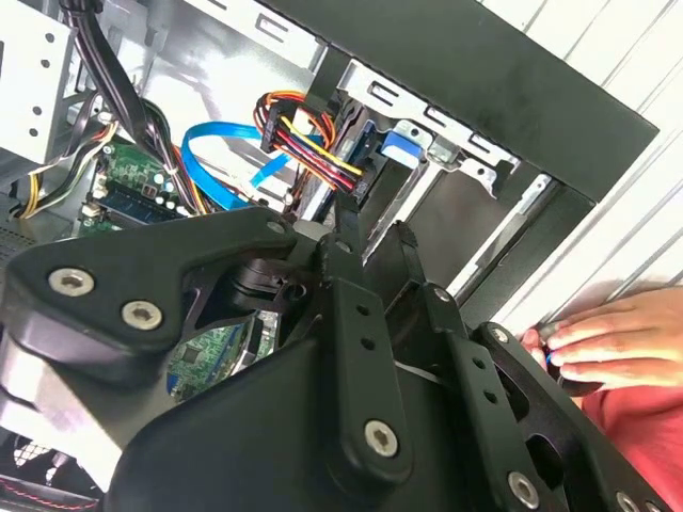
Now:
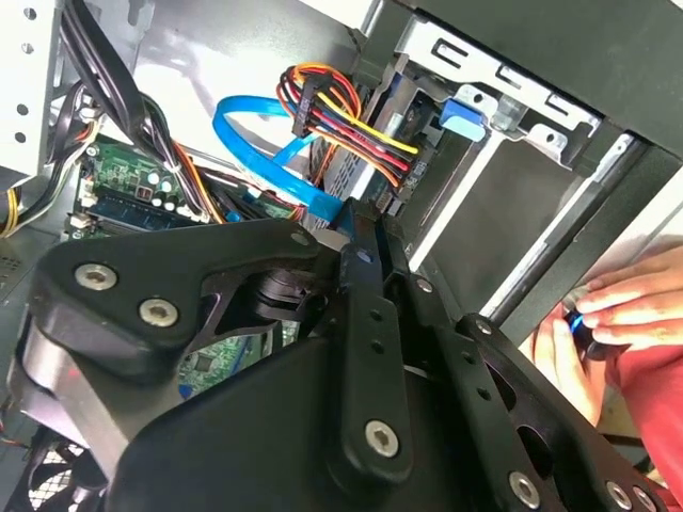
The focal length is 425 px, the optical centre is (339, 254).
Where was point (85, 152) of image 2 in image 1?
[102, 149]
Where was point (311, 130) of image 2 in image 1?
[276, 147]
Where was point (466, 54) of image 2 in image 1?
[397, 95]
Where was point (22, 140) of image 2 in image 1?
[35, 134]
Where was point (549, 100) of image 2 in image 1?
[471, 139]
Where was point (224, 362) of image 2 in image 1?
[210, 356]
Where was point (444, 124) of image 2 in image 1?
[383, 151]
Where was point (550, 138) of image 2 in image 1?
[480, 171]
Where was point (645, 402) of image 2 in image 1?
[627, 448]
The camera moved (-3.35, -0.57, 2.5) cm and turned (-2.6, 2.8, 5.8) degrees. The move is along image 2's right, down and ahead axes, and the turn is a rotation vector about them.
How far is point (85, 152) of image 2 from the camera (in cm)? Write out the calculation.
Same point in image 1: (102, 149)
Lens distortion: small
With the camera's turn undone = (102, 149) rotated by (2.6, -2.8, -5.8) degrees = (60, 152)
Shift in x = 60 - 85 = -25 px
Pixels from centre = 60 - 339 = -279 px
Depth = (focal length * move right - pixels from centre * move ahead) / shift = (425 * (-3.35) - (-279) * 2.5) / (-25) = (-1423.75 - (-697.5)) / (-25) = -726.25 / (-25) = 29.1 cm
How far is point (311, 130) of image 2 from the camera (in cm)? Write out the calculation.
Same point in image 1: (276, 147)
Lens distortion: small
With the camera's turn undone = (276, 147) rotated by (2.6, -2.8, -5.8) degrees = (242, 133)
Shift in x = 242 - 311 = -69 px
Pixels from centre = 242 - 339 = -97 px
Depth = (focal length * move right - pixels from centre * move ahead) / shift = (425 * (-3.35) - (-97) * 2.5) / (-69) = (-1423.75 - (-242.5)) / (-69) = -1181.25 / (-69) = 17.1 cm
